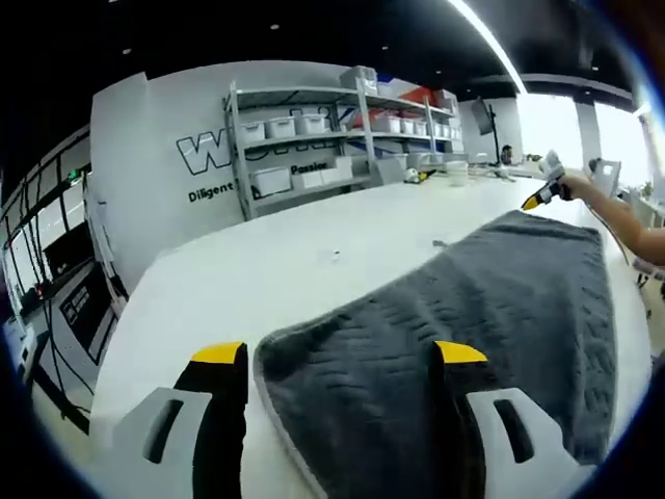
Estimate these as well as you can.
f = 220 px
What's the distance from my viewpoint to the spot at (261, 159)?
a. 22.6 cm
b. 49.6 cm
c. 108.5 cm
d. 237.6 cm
d

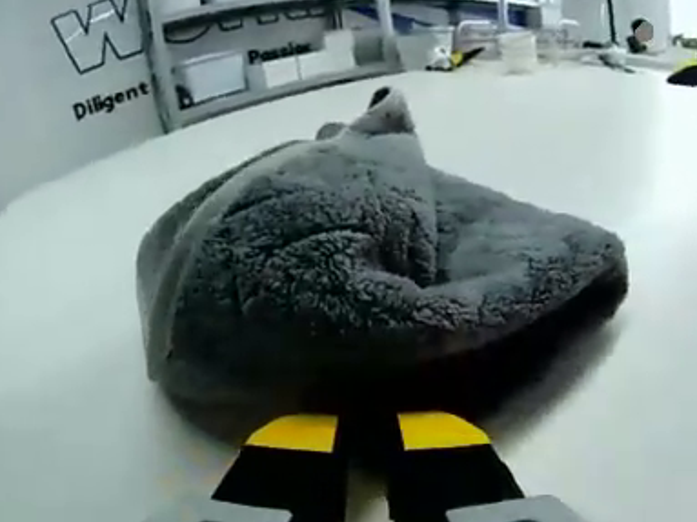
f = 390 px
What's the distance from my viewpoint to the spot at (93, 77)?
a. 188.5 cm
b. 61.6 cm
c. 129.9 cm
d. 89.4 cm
a

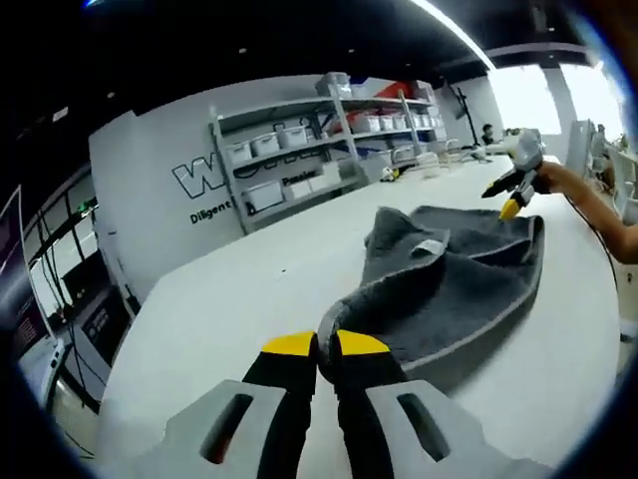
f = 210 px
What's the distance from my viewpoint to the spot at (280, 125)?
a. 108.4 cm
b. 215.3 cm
b

